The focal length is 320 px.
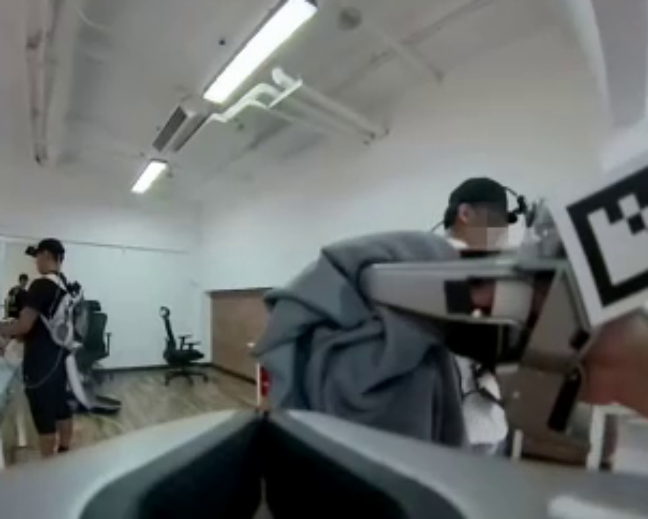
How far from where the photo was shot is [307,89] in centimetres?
226.1

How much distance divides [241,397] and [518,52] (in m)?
4.584

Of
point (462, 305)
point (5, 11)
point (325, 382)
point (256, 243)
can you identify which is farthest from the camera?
point (256, 243)

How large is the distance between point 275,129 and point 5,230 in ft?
14.562

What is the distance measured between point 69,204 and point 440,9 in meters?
5.553

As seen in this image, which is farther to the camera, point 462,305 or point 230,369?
point 230,369

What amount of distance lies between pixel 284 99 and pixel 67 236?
4.272 metres

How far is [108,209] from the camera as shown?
15.176 feet

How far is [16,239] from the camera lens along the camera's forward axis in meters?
3.594

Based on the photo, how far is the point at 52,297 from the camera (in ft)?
5.416

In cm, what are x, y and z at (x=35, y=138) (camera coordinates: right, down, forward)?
(-387.4, -168.9, 317.3)

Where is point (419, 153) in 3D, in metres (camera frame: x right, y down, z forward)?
(0.881, -0.948, 2.876)

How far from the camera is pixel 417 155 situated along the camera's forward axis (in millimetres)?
2890

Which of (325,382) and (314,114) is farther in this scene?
(314,114)

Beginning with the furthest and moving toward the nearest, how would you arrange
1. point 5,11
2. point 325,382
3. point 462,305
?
1. point 5,11
2. point 325,382
3. point 462,305

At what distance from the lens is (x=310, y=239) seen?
379.0 cm

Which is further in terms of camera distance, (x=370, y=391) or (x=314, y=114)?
(x=314, y=114)

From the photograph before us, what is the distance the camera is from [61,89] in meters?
2.456

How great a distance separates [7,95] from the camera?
2.405m

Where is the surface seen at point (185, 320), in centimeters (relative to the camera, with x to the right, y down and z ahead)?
(-244.9, 112.8, 540.5)

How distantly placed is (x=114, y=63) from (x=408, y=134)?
9.505 feet

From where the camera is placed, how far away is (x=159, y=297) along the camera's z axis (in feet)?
16.813

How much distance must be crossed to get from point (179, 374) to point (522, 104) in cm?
540.0
